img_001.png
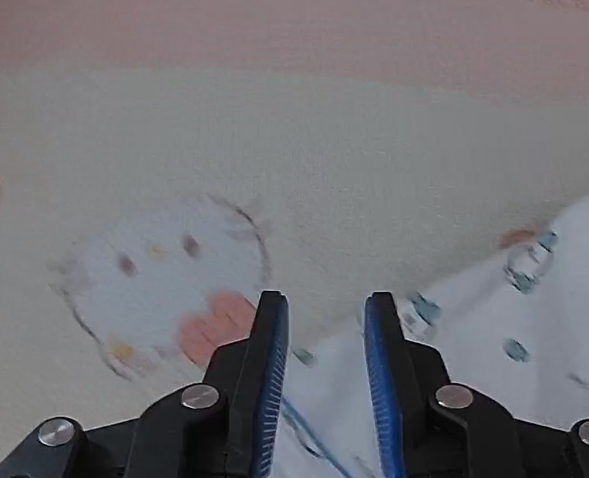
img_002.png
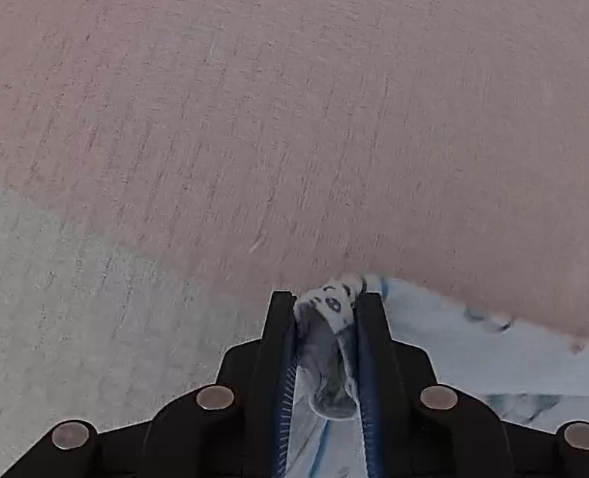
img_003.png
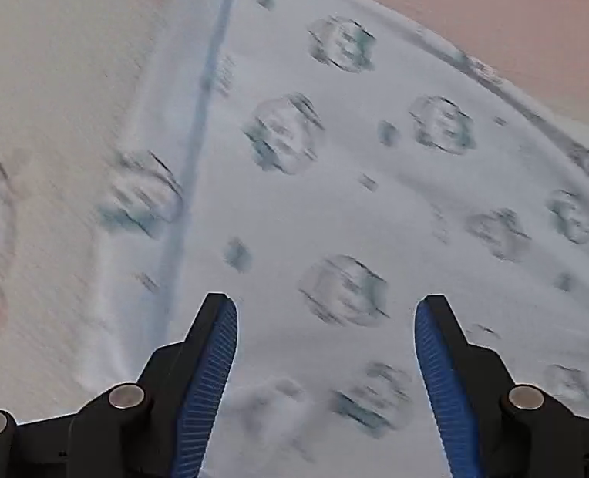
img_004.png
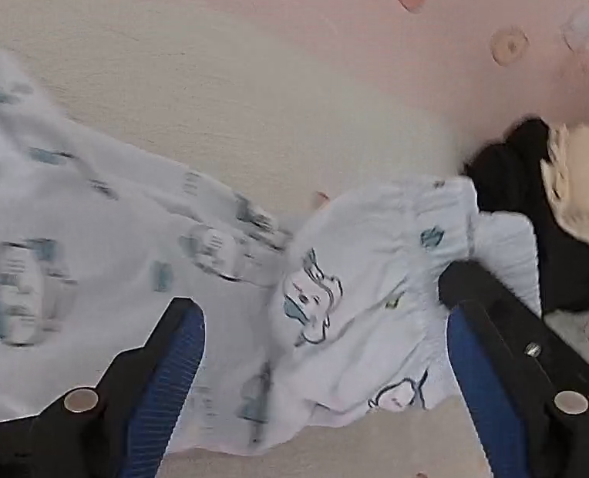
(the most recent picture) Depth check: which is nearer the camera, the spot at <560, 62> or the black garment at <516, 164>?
the black garment at <516, 164>
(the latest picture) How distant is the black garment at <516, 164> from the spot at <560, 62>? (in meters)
approx. 0.316 m
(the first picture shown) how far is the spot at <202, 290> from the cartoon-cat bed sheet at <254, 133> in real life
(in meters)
approx. 0.113 m
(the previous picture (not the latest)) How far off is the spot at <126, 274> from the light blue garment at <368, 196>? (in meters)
approx. 0.123 m
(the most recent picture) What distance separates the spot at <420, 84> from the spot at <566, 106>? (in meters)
approx. 0.359 m
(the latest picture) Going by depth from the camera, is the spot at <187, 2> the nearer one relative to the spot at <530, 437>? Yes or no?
no
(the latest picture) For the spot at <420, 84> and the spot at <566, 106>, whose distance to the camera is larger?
the spot at <566, 106>
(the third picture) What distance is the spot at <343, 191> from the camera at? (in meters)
approx. 0.235 m
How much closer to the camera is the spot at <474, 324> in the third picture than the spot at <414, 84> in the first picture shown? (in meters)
0.104 m
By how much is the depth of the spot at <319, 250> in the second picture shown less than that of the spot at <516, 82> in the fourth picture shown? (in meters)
0.438 m
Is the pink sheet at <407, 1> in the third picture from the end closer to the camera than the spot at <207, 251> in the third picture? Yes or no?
yes
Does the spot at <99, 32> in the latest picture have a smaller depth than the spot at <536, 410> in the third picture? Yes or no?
no
